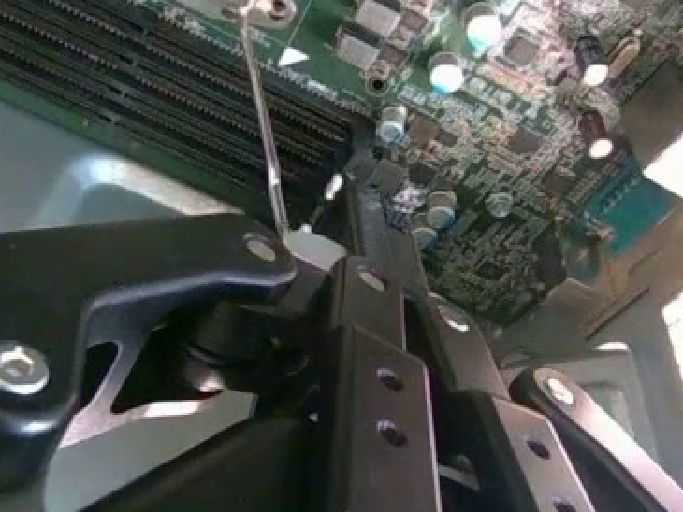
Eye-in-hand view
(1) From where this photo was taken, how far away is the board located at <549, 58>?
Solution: approximately 18.9 cm
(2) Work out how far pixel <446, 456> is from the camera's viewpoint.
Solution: approximately 9.9 cm
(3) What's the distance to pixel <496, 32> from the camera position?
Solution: approximately 17.7 cm
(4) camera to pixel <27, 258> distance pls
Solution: approximately 8.5 cm
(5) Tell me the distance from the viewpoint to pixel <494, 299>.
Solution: approximately 24.6 cm
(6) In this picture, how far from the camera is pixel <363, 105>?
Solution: approximately 20.2 cm
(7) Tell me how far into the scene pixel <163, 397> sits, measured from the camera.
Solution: approximately 10.5 cm
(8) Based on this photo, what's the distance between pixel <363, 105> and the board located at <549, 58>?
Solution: approximately 4.8 cm
